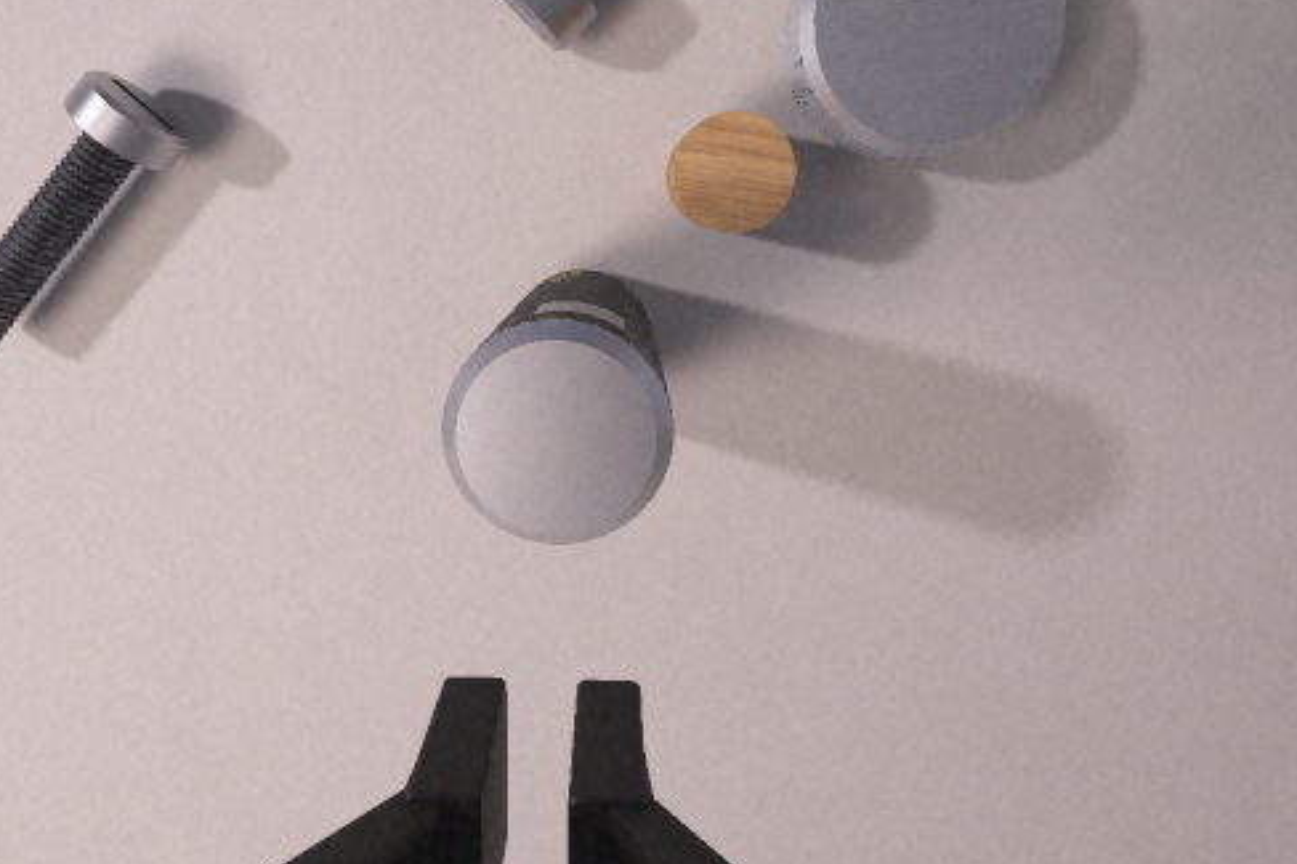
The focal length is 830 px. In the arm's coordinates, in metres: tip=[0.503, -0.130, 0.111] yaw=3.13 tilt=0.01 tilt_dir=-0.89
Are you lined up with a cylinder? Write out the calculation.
Cylinder: at (732, 171)
Going straight down, the gripper lands at: (571, 543)
Offset right in the picture ≈ 0.044 m
Offset up in the picture ≈ 0.088 m
Picture right, in the arm's axes = (cos(yaw), sin(yaw)) = (cos(3.13), sin(3.13)) = (-1.000, 0.012)
Picture up, in the arm's axes = (-sin(yaw), cos(yaw)) = (-0.012, -1.000)
Move = offset right × picture right + offset up × picture up = 0.044 × (-1.000, 0.012) + 0.088 × (-0.012, -1.000) = (-0.045, -0.087) m
Target = tip + move = (0.503, -0.130) + (-0.045, -0.087) = (0.458, -0.217) m
Length of the move = √((-0.045)² + (-0.087)²) = 0.098 m
Lined up (within 0.02 m)? 0.098 ≥ 0.02, so no
